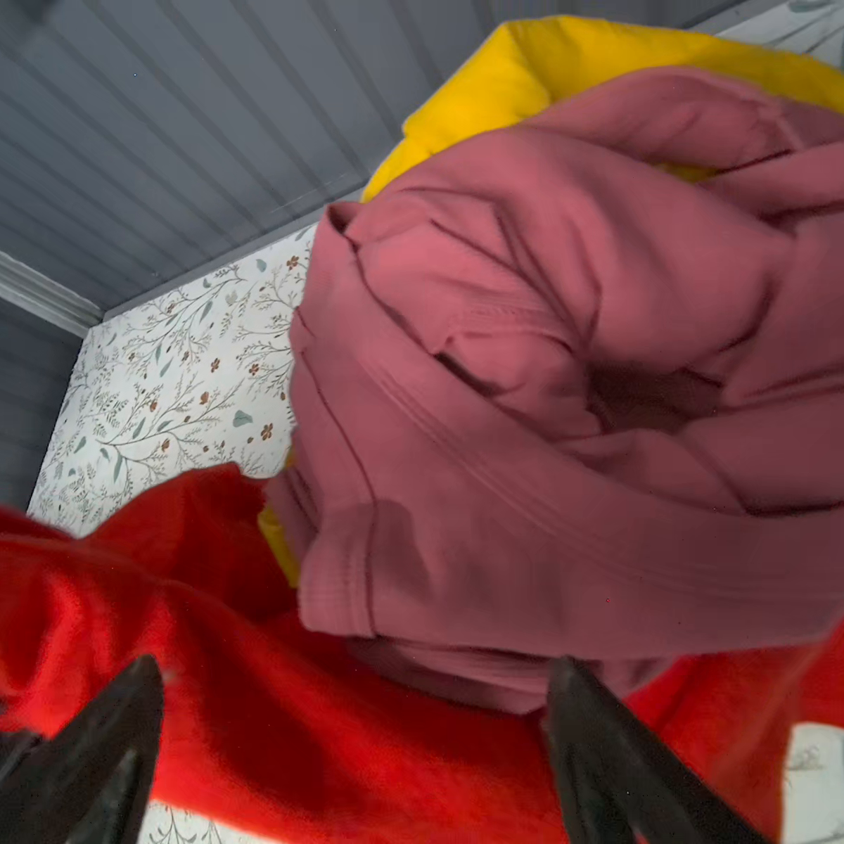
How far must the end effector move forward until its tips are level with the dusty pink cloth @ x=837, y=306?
2.7 in in the pointing direction.

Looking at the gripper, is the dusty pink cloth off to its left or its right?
Right.

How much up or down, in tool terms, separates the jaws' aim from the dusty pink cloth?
2.1 in up in the wrist view.

